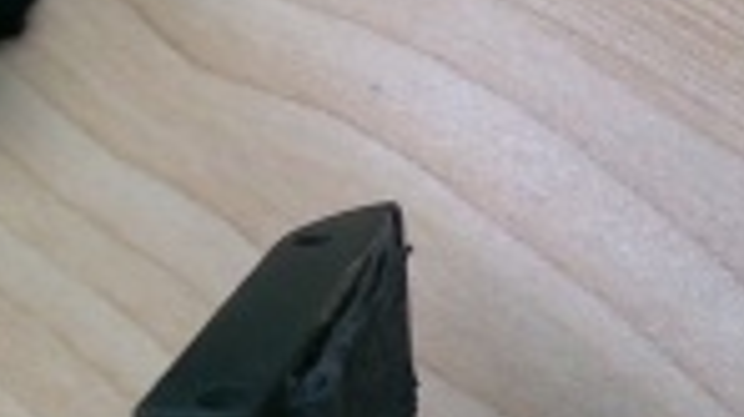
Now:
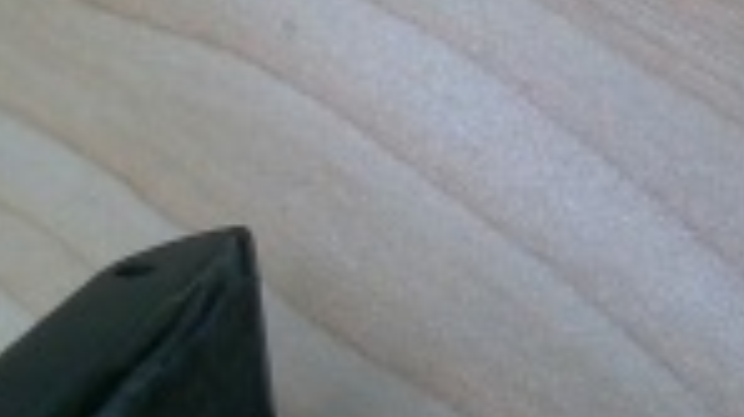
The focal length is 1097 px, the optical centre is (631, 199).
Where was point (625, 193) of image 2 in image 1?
[673, 239]
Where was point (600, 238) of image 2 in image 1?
[651, 279]
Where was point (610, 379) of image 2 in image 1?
[660, 403]
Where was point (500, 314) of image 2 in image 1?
[563, 345]
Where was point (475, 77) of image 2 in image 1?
[539, 135]
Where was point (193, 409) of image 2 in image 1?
on the gripper
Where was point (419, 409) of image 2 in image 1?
out of view
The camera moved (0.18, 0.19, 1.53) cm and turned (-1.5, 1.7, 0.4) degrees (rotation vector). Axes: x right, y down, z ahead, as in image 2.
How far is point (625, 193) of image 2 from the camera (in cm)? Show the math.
Same point in image 1: (673, 239)
Lens distortion: small
Corrected for the turn = (673, 239) rotated by (1.5, -1.7, -0.4) degrees = (641, 210)
Shift in y = 210 − 193 = 17 px
Pixels from centre = 210 − 199 = 11 px
Depth = (focal length × move down − pixels from centre × move ahead) ÷ shift = (1097 × 0.19 − 11 × 1.53) ÷ 17 = (208.43 − 16.83) ÷ 17 = 191.6 ÷ 17 = 11.3 cm
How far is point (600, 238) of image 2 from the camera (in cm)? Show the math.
Same point in image 1: (651, 279)
Lens distortion: small
Corrected for the turn = (651, 279) rotated by (1.5, -1.7, -0.4) degrees = (619, 250)
Shift in x = 619 − 600 = 19 px
Pixels from centre = 619 − 631 = -12 px
Depth = (focal length × move right − pixels from centre × move ahead) ÷ shift = (1097 × 0.18 − (-12) × 1.53) ÷ 19 = (197.46 − (-18.36)) ÷ 19 = 215.82 ÷ 19 = 11.4 cm
